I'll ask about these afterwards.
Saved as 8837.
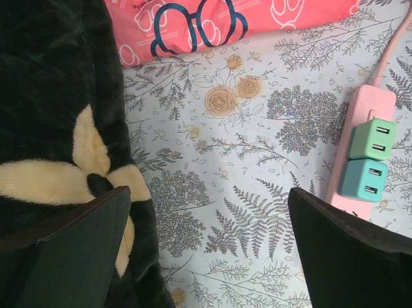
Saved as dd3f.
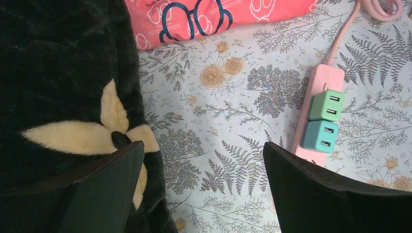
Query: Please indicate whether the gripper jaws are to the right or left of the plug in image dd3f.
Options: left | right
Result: left
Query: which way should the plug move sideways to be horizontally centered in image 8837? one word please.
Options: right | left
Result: left
